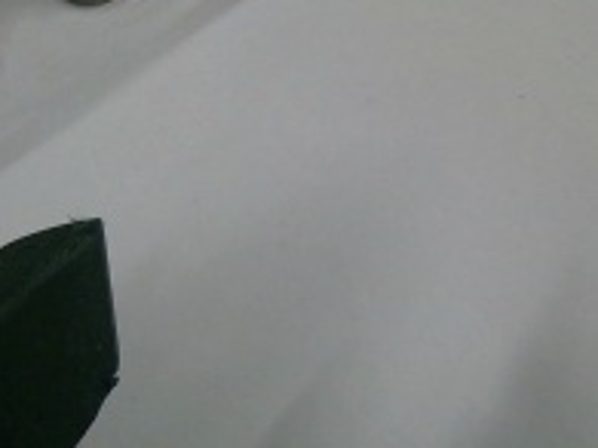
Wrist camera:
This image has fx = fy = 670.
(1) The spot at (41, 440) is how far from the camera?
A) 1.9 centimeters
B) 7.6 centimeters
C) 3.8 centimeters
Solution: B
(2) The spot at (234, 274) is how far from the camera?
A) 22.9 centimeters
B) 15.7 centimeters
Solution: B
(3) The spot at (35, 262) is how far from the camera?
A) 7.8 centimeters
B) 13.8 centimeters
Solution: A
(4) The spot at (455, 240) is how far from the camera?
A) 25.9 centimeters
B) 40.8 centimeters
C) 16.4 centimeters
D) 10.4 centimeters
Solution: C
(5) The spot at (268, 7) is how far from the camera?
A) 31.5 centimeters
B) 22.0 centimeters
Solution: B
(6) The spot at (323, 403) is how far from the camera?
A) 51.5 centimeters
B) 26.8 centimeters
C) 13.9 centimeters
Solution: C
